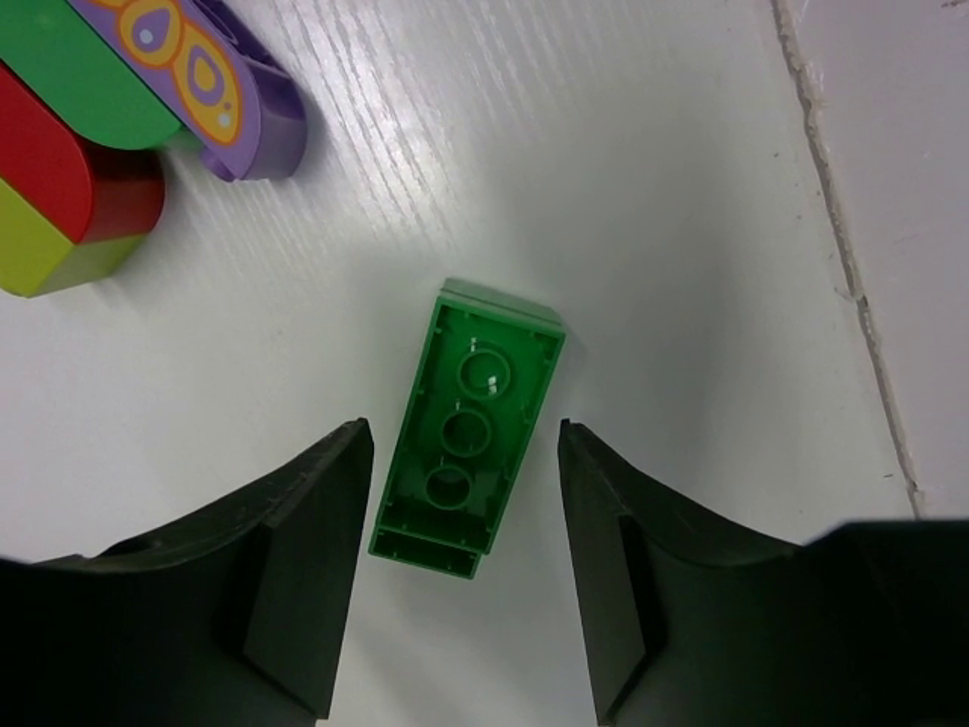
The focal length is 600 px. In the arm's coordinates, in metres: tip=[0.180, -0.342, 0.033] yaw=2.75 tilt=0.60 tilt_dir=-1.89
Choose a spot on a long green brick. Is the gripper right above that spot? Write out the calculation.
Long green brick: pixel (492, 347)
Spot straight below the gripper: (465, 430)
Offset right in the image ≈ 0.007 m
Offset up in the image ≈ 0.022 m
Image right, in the arm's axes = (cos(yaw), sin(yaw)) = (cos(2.75), sin(2.75)) = (-0.924, 0.382)
Image up, in the arm's axes = (-sin(yaw), cos(yaw)) = (-0.382, -0.924)
Move = offset right * image right + offset up * image up = 0.007 * (-0.924, 0.382) + 0.022 * (-0.382, -0.924) = (-0.015, -0.018) m
New position = tip + move = (0.180, -0.342) + (-0.015, -0.018) = (0.165, -0.360) m
Length of the move = sqrt((-0.015)^2 + (-0.018)^2) = 0.023 m
Lined up (within 0.02 m)? 0.023 >= 0.02, so no
